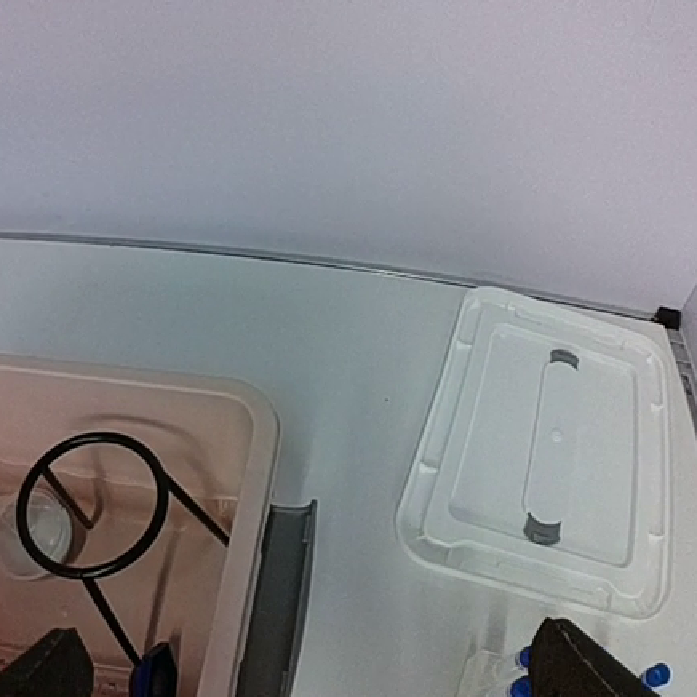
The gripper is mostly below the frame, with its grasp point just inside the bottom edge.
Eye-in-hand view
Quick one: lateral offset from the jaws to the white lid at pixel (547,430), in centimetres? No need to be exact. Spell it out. Twenty centimetres right.
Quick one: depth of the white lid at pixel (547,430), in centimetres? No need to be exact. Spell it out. Forty-three centimetres.
